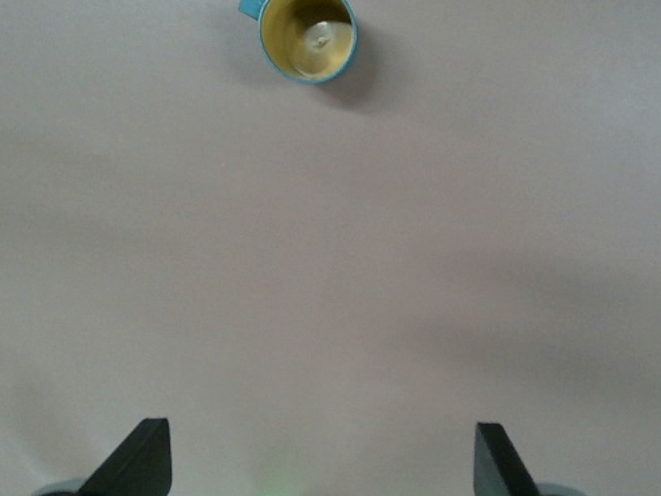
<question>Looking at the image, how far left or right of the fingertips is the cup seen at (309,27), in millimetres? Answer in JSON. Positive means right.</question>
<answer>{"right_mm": -38}</answer>
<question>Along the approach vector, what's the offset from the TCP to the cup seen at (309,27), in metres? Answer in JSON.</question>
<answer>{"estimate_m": 0.380}</answer>
